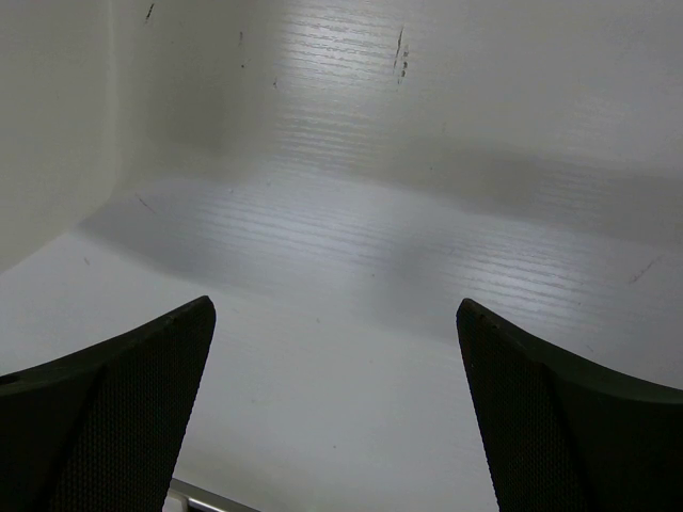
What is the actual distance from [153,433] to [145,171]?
16.3 centimetres

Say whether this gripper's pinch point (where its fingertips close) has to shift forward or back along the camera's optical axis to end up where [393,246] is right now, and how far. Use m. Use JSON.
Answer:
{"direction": "forward", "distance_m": 0.054}

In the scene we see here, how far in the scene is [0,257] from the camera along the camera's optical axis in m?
0.288

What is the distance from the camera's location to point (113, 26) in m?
0.197

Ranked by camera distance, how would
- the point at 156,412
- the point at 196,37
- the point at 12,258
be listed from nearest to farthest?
1. the point at 156,412
2. the point at 196,37
3. the point at 12,258

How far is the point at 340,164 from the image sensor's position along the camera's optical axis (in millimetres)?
193

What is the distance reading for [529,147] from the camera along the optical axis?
16.7 cm

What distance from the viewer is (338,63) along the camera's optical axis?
175 mm

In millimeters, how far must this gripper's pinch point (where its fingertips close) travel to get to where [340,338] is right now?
91

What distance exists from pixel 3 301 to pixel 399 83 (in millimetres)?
334

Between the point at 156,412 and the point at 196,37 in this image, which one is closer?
the point at 156,412

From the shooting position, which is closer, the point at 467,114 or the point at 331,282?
the point at 467,114

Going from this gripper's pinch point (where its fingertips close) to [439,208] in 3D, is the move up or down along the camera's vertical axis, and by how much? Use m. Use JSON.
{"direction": "up", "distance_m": 0.039}

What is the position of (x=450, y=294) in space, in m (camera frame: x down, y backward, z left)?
(0.020, -0.204, -0.049)

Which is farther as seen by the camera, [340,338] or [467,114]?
[340,338]

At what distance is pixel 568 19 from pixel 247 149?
0.471ft

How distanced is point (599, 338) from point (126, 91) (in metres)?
0.259

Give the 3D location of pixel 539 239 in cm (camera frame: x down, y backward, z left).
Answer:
(-0.6, -18.1, -8.2)

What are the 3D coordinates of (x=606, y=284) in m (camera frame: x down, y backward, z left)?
(0.014, -0.180, -0.111)

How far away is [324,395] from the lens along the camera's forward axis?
0.845ft

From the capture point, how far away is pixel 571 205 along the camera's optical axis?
17.1 cm

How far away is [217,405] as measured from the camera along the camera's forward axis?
0.960ft

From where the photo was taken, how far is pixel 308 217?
20.9cm

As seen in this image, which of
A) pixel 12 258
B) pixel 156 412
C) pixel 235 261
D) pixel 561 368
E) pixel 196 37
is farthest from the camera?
pixel 12 258

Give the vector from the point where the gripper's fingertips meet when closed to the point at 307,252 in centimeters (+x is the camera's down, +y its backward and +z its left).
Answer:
(-1.9, -6.9, 1.7)

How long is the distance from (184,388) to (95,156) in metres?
0.170

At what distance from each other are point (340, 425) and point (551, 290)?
15.4 centimetres
